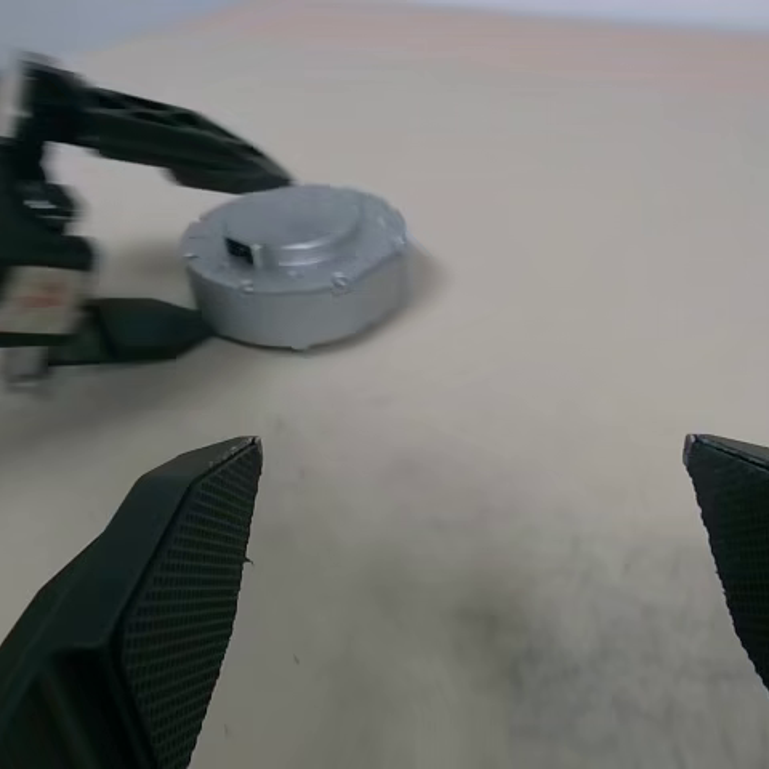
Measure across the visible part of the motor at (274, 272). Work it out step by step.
True size ≈ 9.1 cm
Opposite edges: (190, 289), (411, 245)
Size in the image = sqrt((411 - 190)^2 + (289 - 245)^2) = 225 px
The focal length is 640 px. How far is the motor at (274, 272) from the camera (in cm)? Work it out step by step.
Distance from the camera = focal length * true size / size in the image = 640 * 9.1 / 225 = 25.9 cm
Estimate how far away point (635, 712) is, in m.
0.143
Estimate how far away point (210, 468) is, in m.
0.082
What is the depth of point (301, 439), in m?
0.216
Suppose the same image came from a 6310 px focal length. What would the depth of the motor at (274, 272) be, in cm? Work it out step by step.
Distance from the camera = focal length * true size / size in the image = 6310 * 9.1 / 225 = 255.2 cm
